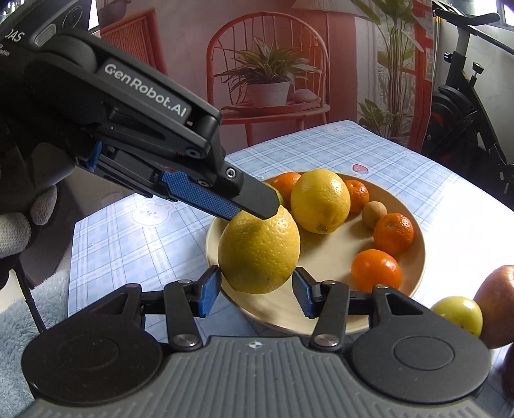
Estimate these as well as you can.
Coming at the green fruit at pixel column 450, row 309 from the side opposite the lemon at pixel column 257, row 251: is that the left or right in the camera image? right
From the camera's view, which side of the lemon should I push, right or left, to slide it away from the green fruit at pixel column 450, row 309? right
